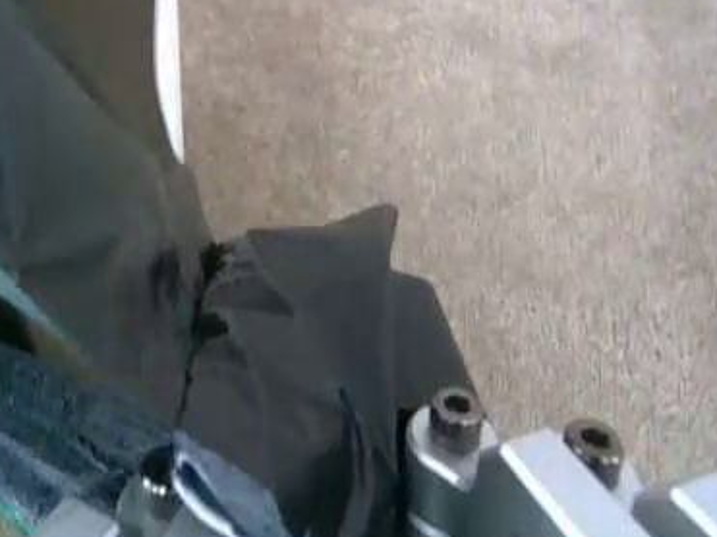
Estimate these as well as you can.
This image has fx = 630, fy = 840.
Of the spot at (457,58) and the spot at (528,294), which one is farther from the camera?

the spot at (457,58)

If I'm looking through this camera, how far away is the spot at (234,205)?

37.8 cm

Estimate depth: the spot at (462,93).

42.0 cm

